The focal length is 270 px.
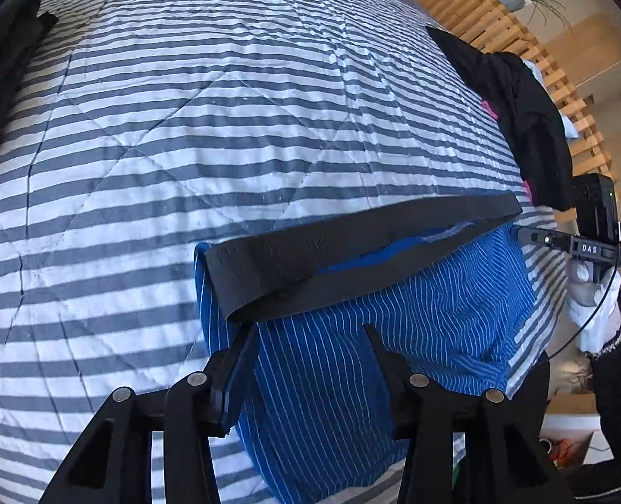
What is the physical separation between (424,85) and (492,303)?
289 millimetres

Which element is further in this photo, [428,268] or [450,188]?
[450,188]

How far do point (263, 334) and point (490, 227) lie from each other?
25.2cm

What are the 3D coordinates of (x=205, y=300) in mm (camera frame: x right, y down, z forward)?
(-50, 23, 116)

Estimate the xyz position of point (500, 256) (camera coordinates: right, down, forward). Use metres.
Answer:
(0.215, 0.004, 0.242)

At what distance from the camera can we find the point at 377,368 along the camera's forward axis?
0.08 metres

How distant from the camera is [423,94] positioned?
272mm

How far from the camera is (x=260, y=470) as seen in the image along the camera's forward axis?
104 mm

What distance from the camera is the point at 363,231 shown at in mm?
160

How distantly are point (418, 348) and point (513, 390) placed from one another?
0.22 metres

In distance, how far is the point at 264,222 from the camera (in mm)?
143

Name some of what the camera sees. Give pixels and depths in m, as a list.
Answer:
- striped quilt (178, 137): 0.131 m
- blue striped boxer shorts (437, 309): 0.182 m

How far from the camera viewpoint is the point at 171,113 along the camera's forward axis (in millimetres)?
132

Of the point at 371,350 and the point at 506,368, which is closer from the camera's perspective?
the point at 371,350

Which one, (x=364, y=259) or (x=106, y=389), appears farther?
(x=364, y=259)

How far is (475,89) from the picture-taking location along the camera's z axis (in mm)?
414

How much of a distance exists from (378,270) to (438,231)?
0.07 m

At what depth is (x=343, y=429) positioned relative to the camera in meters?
0.13
